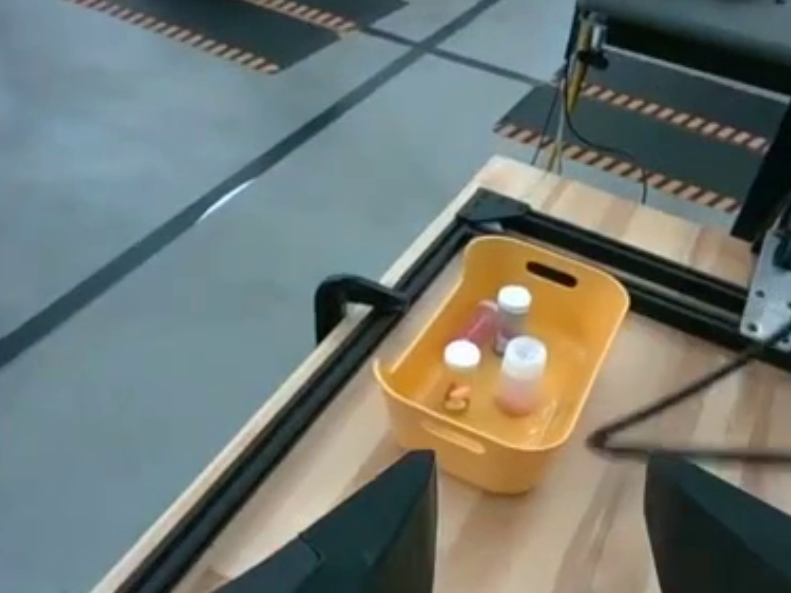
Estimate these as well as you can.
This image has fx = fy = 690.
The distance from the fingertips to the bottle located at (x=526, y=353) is 16.3 inches.
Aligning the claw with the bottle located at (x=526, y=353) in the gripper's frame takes 0.8 inches right and 4.6 inches down.
